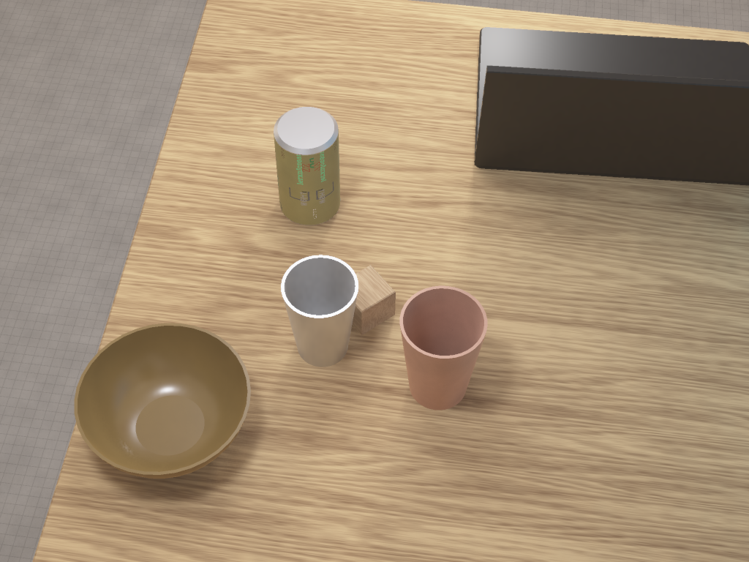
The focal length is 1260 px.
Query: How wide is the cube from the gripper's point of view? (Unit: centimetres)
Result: approximately 4 centimeters
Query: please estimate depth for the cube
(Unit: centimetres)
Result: approximately 125 centimeters
